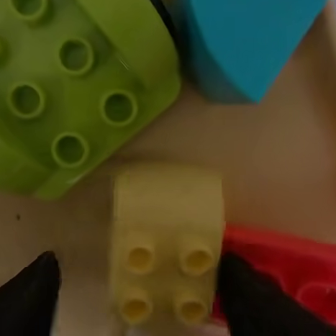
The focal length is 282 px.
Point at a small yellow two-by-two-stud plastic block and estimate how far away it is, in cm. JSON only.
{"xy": [166, 206], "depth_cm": 7.9}
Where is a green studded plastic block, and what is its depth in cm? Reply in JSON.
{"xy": [46, 84], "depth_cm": 7.1}
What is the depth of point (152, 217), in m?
0.079
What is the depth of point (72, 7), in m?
0.066
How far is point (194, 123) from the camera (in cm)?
9.4
